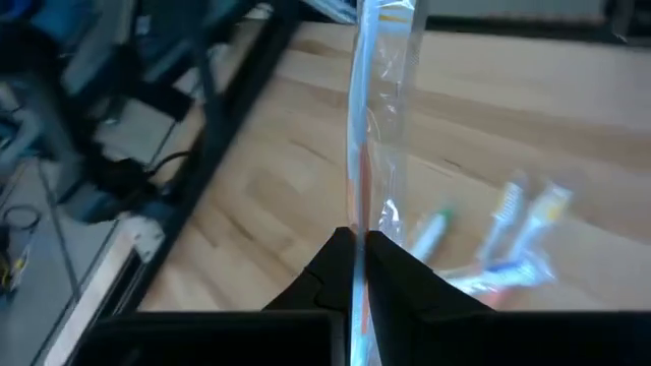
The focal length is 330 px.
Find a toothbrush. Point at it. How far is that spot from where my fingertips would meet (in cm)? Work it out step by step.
Where the fingertips would meet: pixel (359, 244), depth ≈ 11.0 cm
Toothbrush: pixel (510, 207), depth ≈ 26.7 cm
Forward = object depth - fingertip depth = 26.7 - 11.0 = 15.7 cm
Right of the fingertips ≈ 13.8 cm
Down from the fingertips ≈ -0.2 cm
Distance = √(forward² + right² + down²) = √(15.7² + 13.8² + (-0.2)²) = 20.9 cm
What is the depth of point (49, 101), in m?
0.462
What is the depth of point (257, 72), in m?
0.546
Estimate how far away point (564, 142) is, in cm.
26.5
